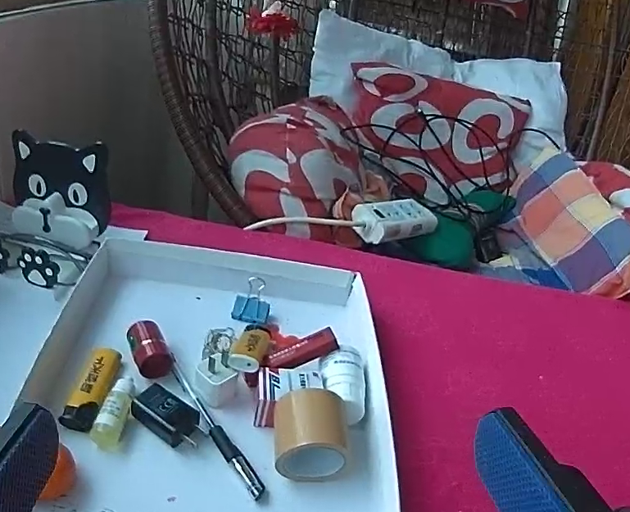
Of the spot at (384, 451) and the spot at (127, 184), the one with the larger depth is the spot at (127, 184).
For the spot at (37, 165) versus the spot at (426, 149), closer to the camera is the spot at (37, 165).
Of the spot at (30, 416) and the spot at (106, 183), the camera is farther from the spot at (106, 183).
The range from the camera to the spot at (152, 11) is 0.529 metres.
